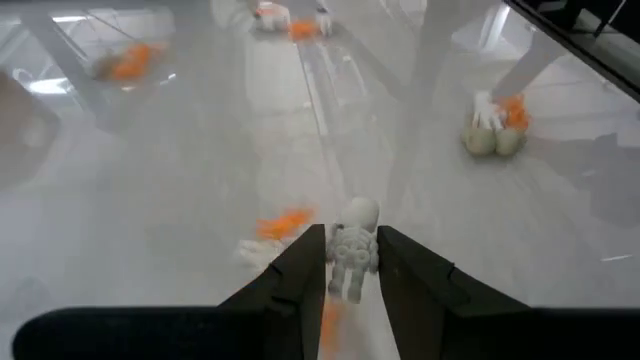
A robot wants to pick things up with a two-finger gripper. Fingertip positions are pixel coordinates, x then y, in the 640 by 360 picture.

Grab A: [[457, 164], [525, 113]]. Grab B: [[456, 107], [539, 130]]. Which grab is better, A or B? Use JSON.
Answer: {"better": "B", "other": "slips"}

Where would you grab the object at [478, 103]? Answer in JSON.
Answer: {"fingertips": [[439, 109], [556, 149]]}

